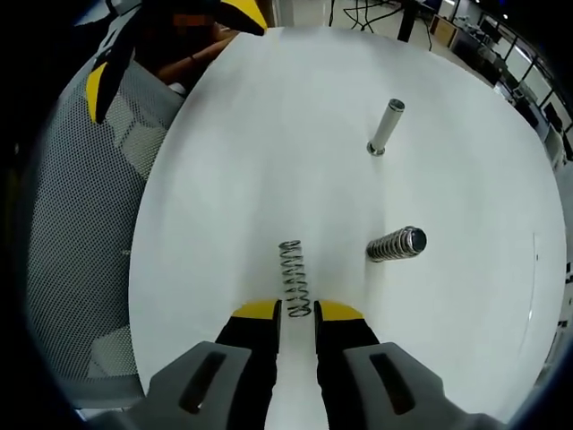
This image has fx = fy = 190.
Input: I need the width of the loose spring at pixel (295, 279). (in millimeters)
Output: Around 16 mm, I'd say.
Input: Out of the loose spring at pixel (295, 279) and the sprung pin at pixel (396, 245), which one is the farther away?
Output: The loose spring is deeper.
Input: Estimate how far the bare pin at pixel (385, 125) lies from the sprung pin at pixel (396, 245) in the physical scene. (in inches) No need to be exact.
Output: roughly 3 in
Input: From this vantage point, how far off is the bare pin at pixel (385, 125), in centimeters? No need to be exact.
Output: It's about 12 cm away.
